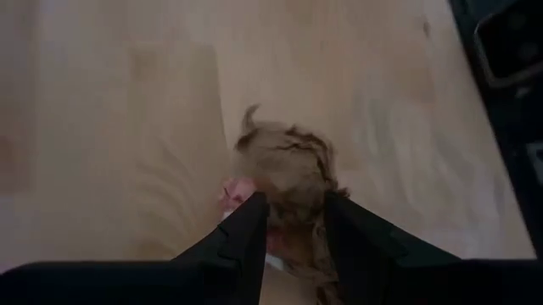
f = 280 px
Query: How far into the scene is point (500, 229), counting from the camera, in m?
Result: 0.151 m
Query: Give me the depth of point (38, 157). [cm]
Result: 12.2 cm
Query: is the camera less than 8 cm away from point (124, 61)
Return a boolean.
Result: false
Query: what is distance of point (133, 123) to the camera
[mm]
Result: 132 mm
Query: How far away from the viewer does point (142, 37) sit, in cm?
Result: 14.4 cm
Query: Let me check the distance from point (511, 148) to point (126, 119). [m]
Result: 0.217 m
